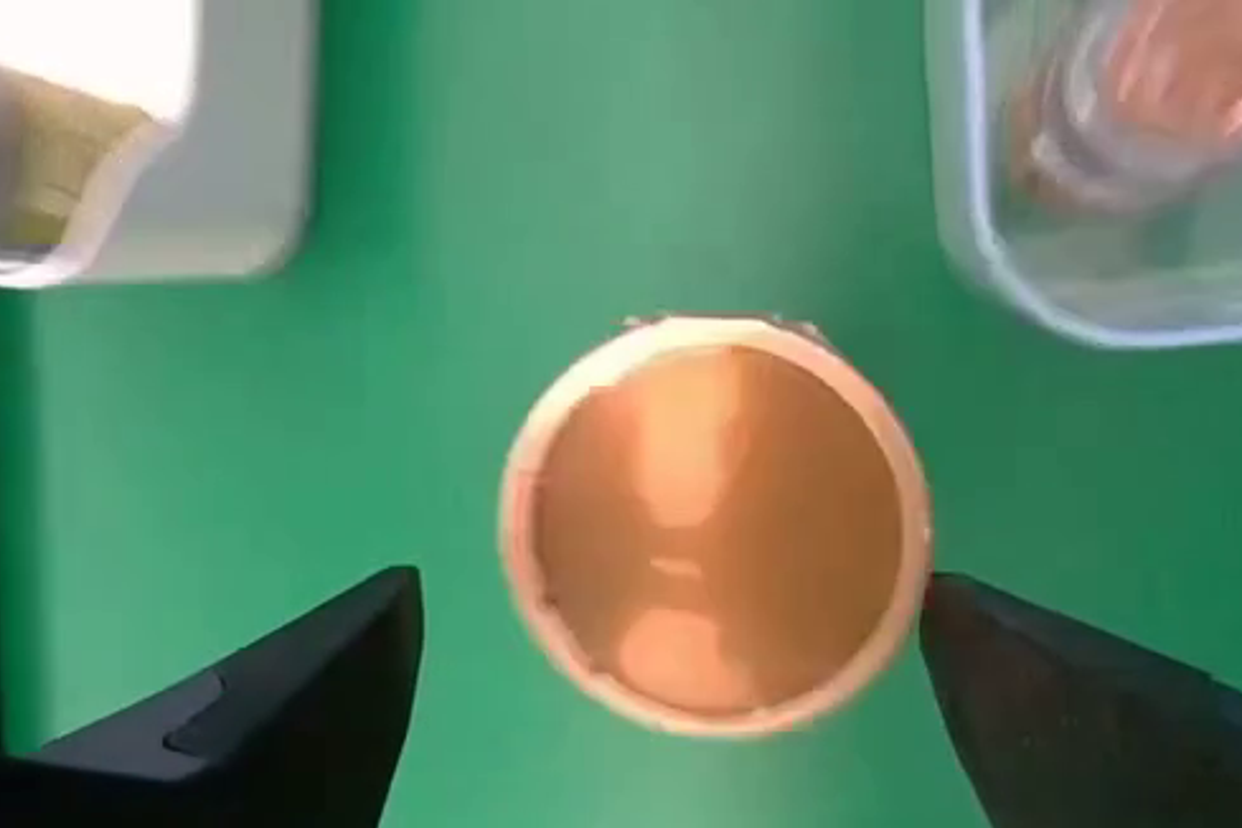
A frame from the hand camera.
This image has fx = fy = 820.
- Quick check: width of the tan-lidded jar seen at (717,496)?
- It measures about 57 millimeters.
- From this vantage point, how far off is the tan-lidded jar seen at (717,496)?
- Roughly 114 millimeters from the viewpoint.
